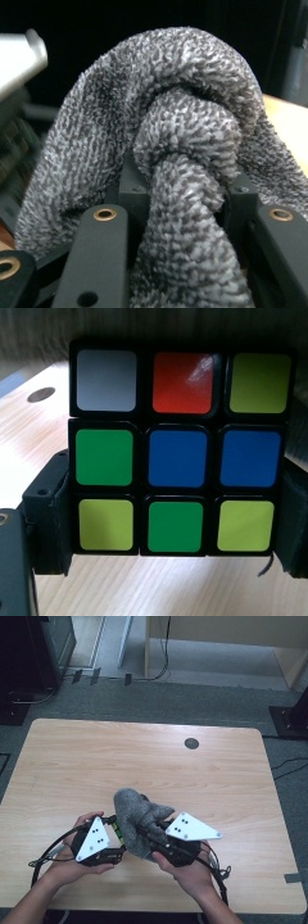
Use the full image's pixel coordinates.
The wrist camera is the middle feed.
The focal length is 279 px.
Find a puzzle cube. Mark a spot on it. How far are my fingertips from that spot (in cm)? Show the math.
Where the fingertips would meet: at (162, 477), depth ≈ 11.2 cm
Puzzle cube: at (177, 453), depth ≈ 8.2 cm
Forward = object depth - fingertip depth = 8.2 - 11.2 = -3.0 cm
Right of the fingertips ≈ 0.2 cm
Down from the fingertips ≈ -0.9 cm
Total distance = sqrt(forward^2 + right^2 + down^2) = sqrt((-3.0)^2 + 0.2^2 + (-0.9)^2) = 3.1 cm
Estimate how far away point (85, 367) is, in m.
0.08
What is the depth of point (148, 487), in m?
0.09
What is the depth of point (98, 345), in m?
0.07
